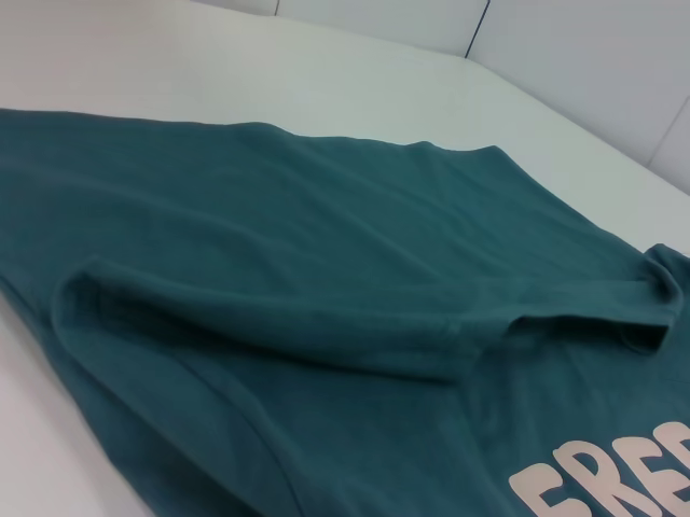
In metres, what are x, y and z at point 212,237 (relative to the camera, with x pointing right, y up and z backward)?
(-0.073, 0.015, -0.384)

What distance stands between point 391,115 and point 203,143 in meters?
0.283

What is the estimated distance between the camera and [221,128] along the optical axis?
1.704ft

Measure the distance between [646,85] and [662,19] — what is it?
0.281 ft

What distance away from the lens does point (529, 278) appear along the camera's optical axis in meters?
0.464

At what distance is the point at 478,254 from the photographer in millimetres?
478

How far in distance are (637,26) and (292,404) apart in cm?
84.8

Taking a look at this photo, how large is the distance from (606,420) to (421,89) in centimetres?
58.2

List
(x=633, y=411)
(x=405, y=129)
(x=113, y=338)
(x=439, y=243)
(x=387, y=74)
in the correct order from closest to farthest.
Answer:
1. (x=113, y=338)
2. (x=633, y=411)
3. (x=439, y=243)
4. (x=405, y=129)
5. (x=387, y=74)

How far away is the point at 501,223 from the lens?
21.35 inches

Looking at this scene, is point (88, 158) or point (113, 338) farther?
point (88, 158)

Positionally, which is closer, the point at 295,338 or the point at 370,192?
the point at 295,338

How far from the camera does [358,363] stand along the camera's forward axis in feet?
1.041

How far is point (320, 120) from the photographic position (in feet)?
2.054

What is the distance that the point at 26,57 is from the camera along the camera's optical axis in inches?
20.54

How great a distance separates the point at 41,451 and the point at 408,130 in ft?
1.730

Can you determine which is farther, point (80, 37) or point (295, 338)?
point (80, 37)

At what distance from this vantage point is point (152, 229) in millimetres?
370

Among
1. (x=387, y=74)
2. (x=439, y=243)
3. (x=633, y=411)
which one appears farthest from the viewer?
(x=387, y=74)

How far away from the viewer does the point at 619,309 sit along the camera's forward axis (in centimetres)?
46.0

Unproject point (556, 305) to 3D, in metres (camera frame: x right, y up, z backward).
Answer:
(0.144, -0.028, -0.434)

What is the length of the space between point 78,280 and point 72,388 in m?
0.048

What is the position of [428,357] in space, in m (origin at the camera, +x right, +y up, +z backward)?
(0.047, -0.048, -0.338)
